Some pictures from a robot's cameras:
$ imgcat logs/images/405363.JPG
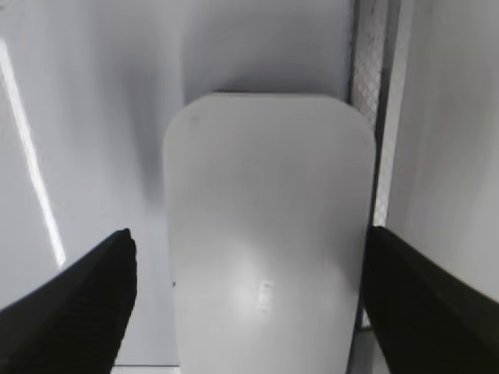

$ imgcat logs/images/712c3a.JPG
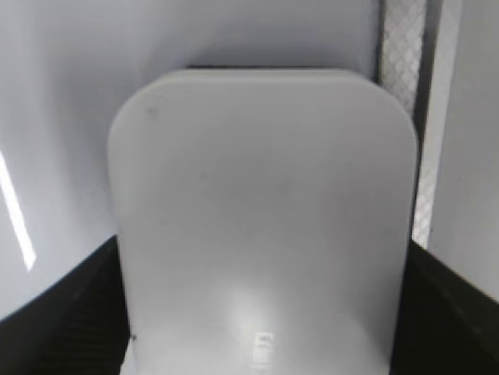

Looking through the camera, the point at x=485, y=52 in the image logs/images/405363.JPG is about one hundred thirty-nine millimetres away.
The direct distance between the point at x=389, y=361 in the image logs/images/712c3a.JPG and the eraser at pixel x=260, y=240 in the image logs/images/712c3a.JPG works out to forty-three millimetres.
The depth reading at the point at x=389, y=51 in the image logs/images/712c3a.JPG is one hundred eleven millimetres.
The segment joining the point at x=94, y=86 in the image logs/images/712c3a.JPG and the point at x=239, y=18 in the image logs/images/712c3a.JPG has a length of forty-six millimetres.
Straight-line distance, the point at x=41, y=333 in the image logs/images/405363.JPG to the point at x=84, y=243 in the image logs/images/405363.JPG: one hundred six millimetres.
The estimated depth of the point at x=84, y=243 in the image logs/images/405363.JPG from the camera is one hundred sixty-nine millimetres.
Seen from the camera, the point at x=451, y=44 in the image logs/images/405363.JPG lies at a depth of one hundred thirty-eight millimetres.
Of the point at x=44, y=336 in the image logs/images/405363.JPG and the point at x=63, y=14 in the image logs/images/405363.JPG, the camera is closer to the point at x=44, y=336 in the image logs/images/405363.JPG.
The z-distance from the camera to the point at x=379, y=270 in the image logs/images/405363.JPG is one hundred five millimetres.
